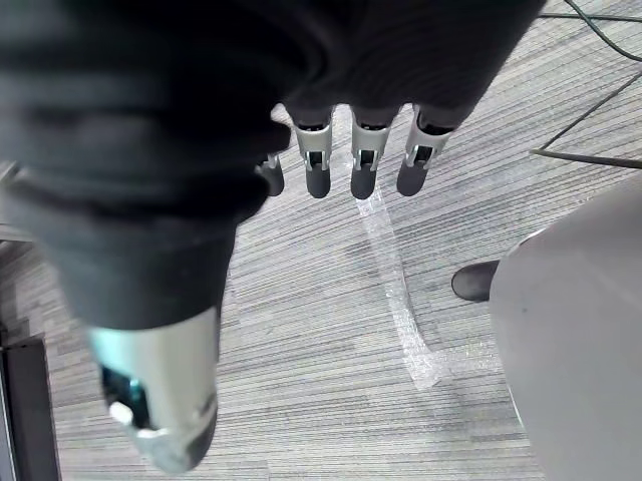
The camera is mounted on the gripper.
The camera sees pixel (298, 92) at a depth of 7 cm.
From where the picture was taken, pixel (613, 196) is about 15 cm away.
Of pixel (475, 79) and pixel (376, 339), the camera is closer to pixel (475, 79).
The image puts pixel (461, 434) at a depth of 56 cm.
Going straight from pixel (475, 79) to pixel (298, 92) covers 5 cm.
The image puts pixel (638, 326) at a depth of 12 cm.
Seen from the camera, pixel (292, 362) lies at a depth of 72 cm.
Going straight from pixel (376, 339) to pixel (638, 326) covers 54 cm.
